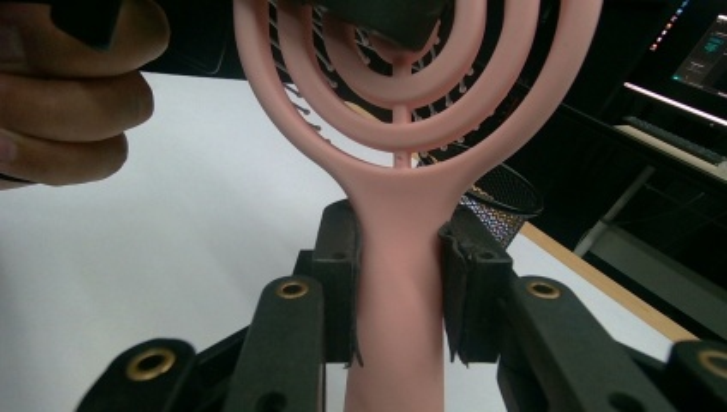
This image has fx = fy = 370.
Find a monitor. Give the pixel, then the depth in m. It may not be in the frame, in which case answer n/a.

(703, 52), 1.205 meters

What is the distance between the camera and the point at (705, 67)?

1.207 meters

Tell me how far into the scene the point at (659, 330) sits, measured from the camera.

0.384 meters

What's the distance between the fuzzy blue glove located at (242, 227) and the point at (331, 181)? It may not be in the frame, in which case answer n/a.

n/a

